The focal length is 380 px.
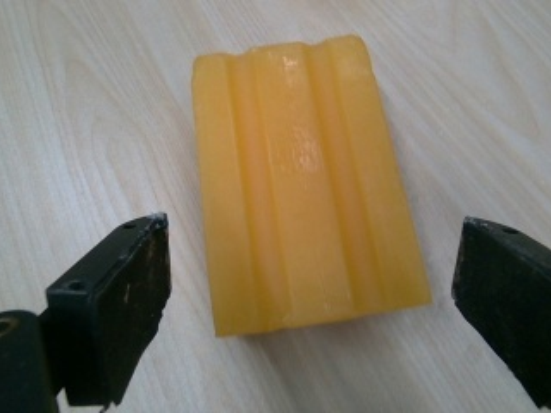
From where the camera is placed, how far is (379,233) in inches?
5.04

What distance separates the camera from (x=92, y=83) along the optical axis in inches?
7.15

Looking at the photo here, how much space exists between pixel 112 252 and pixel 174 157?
0.337 feet

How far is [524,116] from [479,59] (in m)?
0.034

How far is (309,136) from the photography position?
0.453 feet

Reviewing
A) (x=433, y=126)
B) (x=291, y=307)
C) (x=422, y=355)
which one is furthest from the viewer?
(x=433, y=126)

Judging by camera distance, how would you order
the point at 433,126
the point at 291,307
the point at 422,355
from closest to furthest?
the point at 291,307, the point at 422,355, the point at 433,126

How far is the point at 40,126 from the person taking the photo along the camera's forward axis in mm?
176

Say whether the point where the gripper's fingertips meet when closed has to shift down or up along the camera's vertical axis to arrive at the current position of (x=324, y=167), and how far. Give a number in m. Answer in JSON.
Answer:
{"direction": "up", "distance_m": 0.020}

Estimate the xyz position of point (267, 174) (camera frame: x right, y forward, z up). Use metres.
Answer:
(-0.003, 0.135, 0.011)

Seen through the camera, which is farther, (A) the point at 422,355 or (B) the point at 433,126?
(B) the point at 433,126

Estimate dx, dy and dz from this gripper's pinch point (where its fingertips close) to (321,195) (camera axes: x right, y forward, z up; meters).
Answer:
(0.007, 0.020, 0.010)

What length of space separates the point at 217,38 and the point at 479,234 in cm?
15.5

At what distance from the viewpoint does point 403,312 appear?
0.490 feet

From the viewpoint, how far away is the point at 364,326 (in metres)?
0.148

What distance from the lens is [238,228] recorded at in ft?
0.425

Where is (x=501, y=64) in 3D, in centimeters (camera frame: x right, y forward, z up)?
(10.8, 17.7, 6.7)

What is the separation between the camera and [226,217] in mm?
131

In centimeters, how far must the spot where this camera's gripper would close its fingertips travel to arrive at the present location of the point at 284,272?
2.1

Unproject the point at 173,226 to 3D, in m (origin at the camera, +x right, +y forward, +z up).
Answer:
(-0.044, 0.162, -0.009)

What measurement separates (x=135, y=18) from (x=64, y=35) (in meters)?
0.037

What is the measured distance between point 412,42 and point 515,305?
14.8cm

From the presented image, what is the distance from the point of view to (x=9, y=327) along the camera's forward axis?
6.0cm

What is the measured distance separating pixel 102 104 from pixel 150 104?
0.077 ft

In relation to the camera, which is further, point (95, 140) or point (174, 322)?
point (95, 140)

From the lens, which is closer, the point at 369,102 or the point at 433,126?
the point at 369,102

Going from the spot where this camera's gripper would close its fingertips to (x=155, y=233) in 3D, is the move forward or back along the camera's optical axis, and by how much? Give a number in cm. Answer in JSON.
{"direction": "back", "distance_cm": 2.9}
